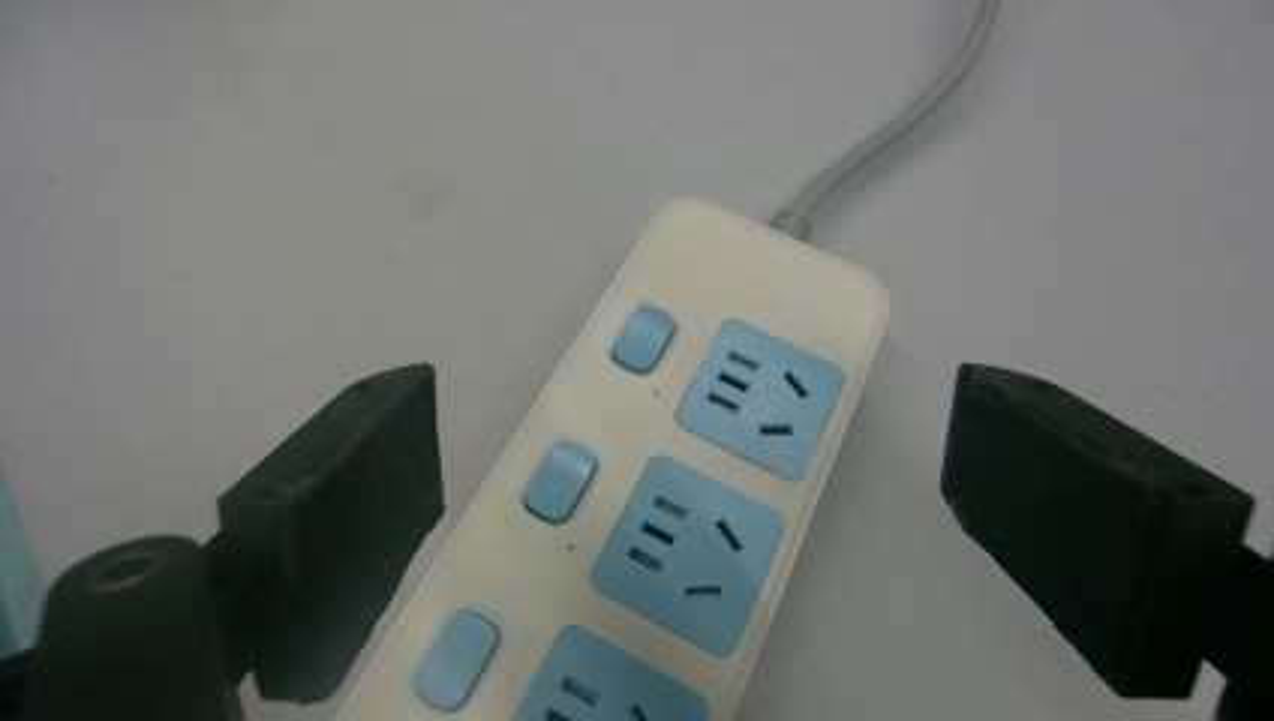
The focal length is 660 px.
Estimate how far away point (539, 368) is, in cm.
19.3
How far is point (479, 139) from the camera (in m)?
0.230
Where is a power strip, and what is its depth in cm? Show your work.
Location: (590, 611)
Opposite edges: (513, 439), (776, 601)
Size in pixels = sqrt((776 - 513)**2 + (601 - 439)**2) = 309 px
Actual size ~ 6.9 cm
Distance from the camera = focal length * actual size / size in pixels = 660 * 6.9 / 309 = 14.7 cm
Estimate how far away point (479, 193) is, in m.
0.220
